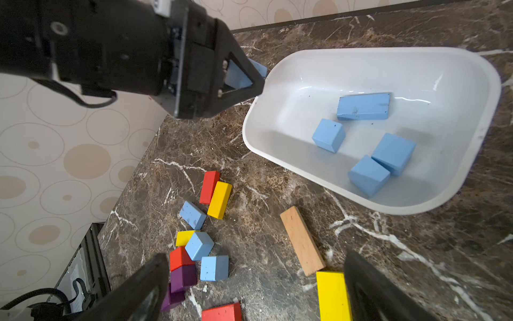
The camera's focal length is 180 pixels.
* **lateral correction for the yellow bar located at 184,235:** Left.
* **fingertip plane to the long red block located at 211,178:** 236 millimetres.
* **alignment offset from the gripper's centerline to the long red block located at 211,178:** 89 millimetres left, 101 millimetres down.
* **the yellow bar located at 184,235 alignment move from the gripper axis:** 136 millimetres left, 183 millimetres down.
